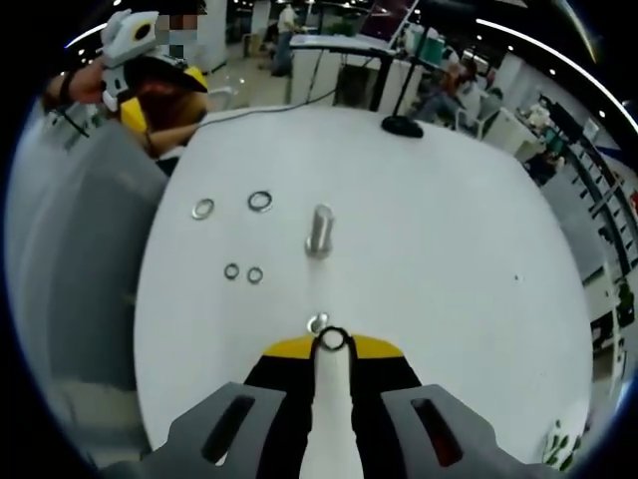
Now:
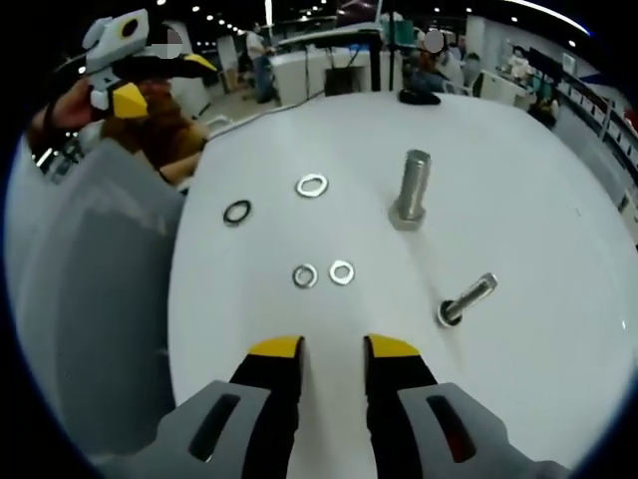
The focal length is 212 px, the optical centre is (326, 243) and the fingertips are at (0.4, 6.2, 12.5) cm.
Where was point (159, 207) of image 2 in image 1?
[146, 186]
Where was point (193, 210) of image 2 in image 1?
[171, 197]
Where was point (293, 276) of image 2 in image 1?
[226, 269]
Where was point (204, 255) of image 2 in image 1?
[172, 238]
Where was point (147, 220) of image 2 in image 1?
[136, 188]
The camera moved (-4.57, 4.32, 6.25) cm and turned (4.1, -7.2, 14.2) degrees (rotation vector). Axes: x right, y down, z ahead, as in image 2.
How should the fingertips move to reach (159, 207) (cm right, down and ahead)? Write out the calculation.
Same point in image 1: (146, 186)
Lens distortion: too large to triangulate
Depth ≈ 21.0 cm
Right of the camera ≈ -21.8 cm
Down from the camera ≈ -4.8 cm
Offset = (right, down, depth) - fingertips = (-21.8, -4.8, 21.0) - (0.4, 6.2, 12.5) = (-22.2, -11.0, 8.5) cm
Between the fingers? no
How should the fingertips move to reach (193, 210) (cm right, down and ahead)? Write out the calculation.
Same point in image 1: (171, 197)
Lens distortion: too large to triangulate
Depth ≈ 22.7 cm
Right of the camera ≈ -16.7 cm
Down from the camera ≈ -4.3 cm
Offset = (right, down, depth) - fingertips = (-16.7, -4.3, 22.7) - (0.4, 6.2, 12.5) = (-17.1, -10.5, 10.2) cm
Between the fingers? no
